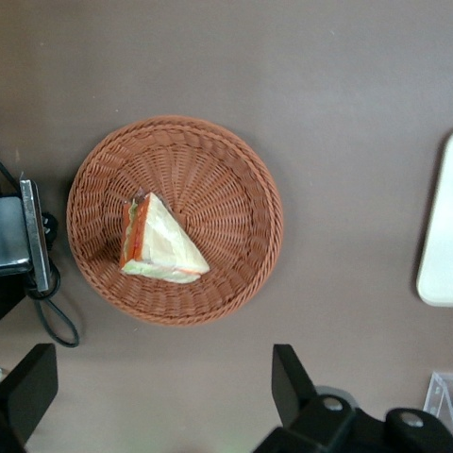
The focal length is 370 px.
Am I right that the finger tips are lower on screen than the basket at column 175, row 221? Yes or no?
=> yes
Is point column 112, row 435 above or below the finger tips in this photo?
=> below
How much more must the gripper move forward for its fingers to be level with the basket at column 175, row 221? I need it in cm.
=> roughly 34.6 cm
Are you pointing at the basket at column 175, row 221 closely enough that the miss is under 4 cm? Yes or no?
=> yes
